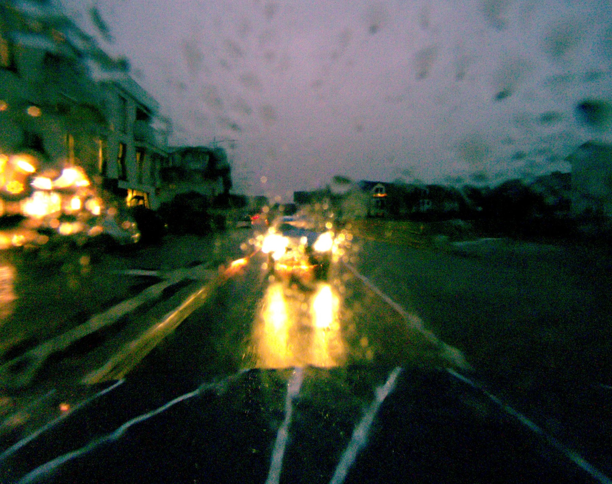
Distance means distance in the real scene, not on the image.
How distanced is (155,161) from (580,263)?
27114 millimetres

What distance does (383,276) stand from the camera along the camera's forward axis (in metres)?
8.26

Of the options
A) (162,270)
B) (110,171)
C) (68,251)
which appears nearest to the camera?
(162,270)

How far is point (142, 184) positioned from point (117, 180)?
5.46m

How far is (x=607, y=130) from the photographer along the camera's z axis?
23.7m

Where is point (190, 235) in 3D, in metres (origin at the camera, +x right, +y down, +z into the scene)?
(-7.59, -0.46, 19.18)

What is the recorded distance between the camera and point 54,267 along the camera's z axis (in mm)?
7915

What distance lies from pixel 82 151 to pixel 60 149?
167cm

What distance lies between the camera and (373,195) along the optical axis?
216 ft

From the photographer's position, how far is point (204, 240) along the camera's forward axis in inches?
668

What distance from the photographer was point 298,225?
9774 mm

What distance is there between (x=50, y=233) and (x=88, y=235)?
1.12m

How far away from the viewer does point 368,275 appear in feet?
27.2

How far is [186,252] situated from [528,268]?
458 inches

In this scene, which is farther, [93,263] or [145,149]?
[145,149]

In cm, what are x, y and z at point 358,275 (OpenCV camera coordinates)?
(147, 91, 842)

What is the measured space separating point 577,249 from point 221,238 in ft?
59.7

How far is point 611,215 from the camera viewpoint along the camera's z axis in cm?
2419

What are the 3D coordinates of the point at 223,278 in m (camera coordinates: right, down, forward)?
(-2.08, 0.89, 7.42)

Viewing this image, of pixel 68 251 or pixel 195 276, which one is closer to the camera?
pixel 195 276

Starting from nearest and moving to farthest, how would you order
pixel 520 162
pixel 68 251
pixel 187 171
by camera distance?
pixel 68 251
pixel 520 162
pixel 187 171

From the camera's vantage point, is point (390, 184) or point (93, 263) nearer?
point (93, 263)

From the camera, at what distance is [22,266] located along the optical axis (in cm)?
787
